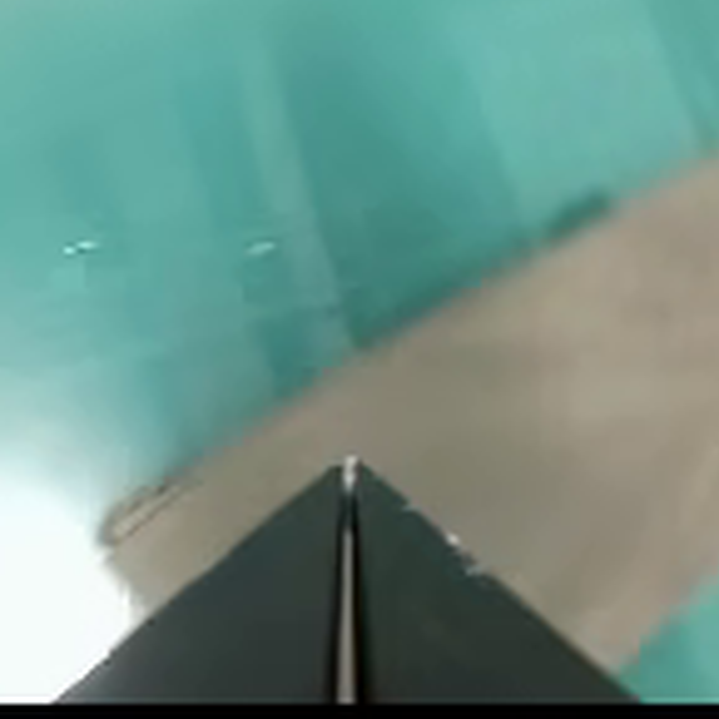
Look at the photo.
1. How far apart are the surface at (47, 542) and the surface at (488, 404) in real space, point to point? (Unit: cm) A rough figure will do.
approx 19 cm
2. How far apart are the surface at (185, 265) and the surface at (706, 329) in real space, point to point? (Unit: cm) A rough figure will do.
approx 23 cm
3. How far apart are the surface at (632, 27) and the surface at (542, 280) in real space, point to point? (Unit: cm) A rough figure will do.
approx 13 cm
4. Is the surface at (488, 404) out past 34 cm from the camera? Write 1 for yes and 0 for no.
1
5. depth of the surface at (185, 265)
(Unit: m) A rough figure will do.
Depth: 0.51 m.
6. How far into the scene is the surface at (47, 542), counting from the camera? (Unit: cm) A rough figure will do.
The surface at (47, 542) sits about 48 cm away.
